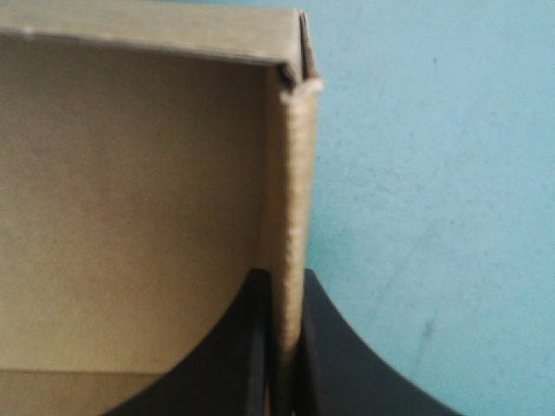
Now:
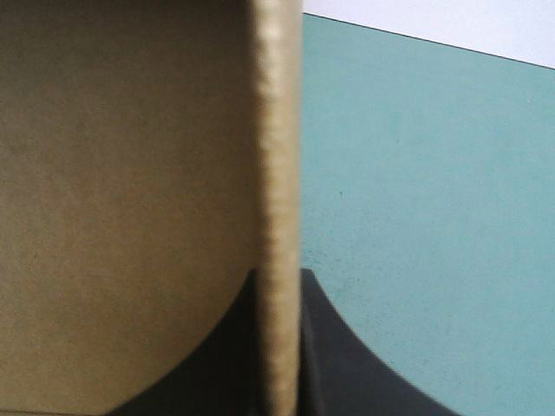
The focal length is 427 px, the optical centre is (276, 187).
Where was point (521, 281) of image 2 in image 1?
out of view
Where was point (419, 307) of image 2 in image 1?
[543, 274]
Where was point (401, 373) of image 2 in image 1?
[498, 377]
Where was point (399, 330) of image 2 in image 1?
[505, 311]
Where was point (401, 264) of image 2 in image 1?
[525, 201]
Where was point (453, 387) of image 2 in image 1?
out of view
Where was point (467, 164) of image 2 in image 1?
out of view
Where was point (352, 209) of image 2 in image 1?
[449, 94]
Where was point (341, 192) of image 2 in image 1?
[431, 60]
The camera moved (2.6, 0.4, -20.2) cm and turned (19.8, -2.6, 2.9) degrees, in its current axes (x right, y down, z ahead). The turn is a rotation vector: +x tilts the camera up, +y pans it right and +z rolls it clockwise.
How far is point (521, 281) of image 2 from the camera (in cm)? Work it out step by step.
In image 1: out of view, so can't triangulate
Estimated depth ≈ 40.9 cm
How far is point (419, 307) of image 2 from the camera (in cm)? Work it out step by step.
In image 1: (543, 274)
Lens distortion: small
Without the rotation = (543, 274) rotated by (-19.8, 2.6, -2.9) degrees = (621, 435)
Disparity in x = 621 − 419 = 202 px
Pixels from centre = 621 − 276 = 345 px
Depth = (focal length × move right − pixels from centre × move ahead) ÷ disparity = (427 × 2.6 − 345 × (-20.2)) ÷ 202 = (1110.2 − (-6969)) ÷ 202 = 8079.2 ÷ 202 = 40.0 cm
